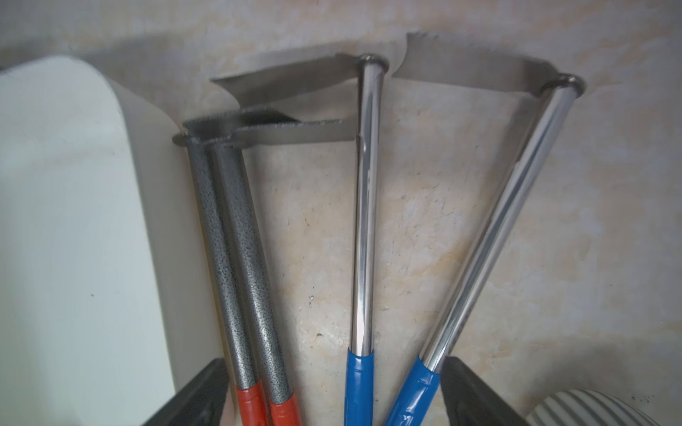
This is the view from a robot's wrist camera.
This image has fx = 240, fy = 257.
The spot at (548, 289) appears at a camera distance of 21.0cm.
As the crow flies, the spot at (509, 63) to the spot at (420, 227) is 13.5cm.
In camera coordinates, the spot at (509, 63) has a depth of 18.2cm.
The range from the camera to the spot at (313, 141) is 22.6cm.
